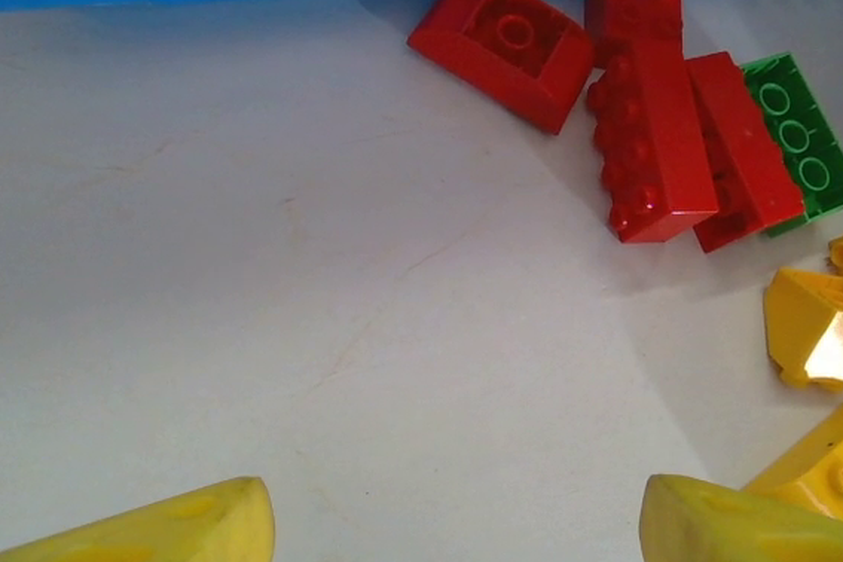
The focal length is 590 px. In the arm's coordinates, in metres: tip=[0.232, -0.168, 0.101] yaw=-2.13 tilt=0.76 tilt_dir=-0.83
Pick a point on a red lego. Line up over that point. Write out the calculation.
Red lego: pixel (629, 6)
Where the gripper would land: (384, 485)
Error right in the image ~ 0.081 m
Error up in the image ~ 0.164 m
Image right, in the arm's axes = (cos(yaw), sin(yaw)) = (cos(-2.13), sin(-2.13)) = (-0.531, -0.848)
Image up, in the arm's axes = (-sin(yaw), cos(yaw)) = (0.848, -0.531)
Move = error right * image right + error up * image up = 0.081 * (-0.531, -0.848) + 0.164 * (0.848, -0.531) = (0.096, -0.156) m
Target = tip + move = (0.232, -0.168) + (0.096, -0.156) = (0.328, -0.324) m
Distance to move = sqrt(0.096**2 + (-0.156)**2) = 0.183 m
Lined up already (within 0.02 m)? 0.183 >= 0.02, so no
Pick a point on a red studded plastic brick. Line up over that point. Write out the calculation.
Red studded plastic brick: pixel (486, 30)
Where the gripper would land: (384, 485)
Error right in the image ~ 0.029 m
Error up in the image ~ 0.147 m
Image right, in the arm's axes = (cos(yaw), sin(yaw)) = (cos(-2.13), sin(-2.13)) = (-0.531, -0.848)
Image up, in the arm's axes = (-sin(yaw), cos(yaw)) = (0.848, -0.531)
Move = error right * image right + error up * image up = 0.029 * (-0.531, -0.848) + 0.147 * (0.848, -0.531) = (0.109, -0.103) m
Target = tip + move = (0.232, -0.168) + (0.109, -0.103) = (0.341, -0.271) m
Distance to move = sqrt(0.109**2 + (-0.103)**2) = 0.150 m
Lined up already (within 0.02 m)? 0.150 >= 0.02, so no
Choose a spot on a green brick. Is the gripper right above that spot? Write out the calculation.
Green brick: pixel (818, 164)
Where the gripper would land: (384, 485)
Error right in the image ~ 0.155 m
Error up in the image ~ 0.110 m
Image right, in the arm's axes = (cos(yaw), sin(yaw)) = (cos(-2.13), sin(-2.13)) = (-0.531, -0.848)
Image up, in the arm's axes = (-sin(yaw), cos(yaw)) = (0.848, -0.531)
Move = error right * image right + error up * image up = 0.155 * (-0.531, -0.848) + 0.110 * (0.848, -0.531) = (0.011, -0.190) m
Target = tip + move = (0.232, -0.168) + (0.011, -0.190) = (0.243, -0.358) m
Distance to move = sqrt(0.011**2 + (-0.190)**2) = 0.190 m
Lined up (within 0.02 m)? 0.190 >= 0.02, so no
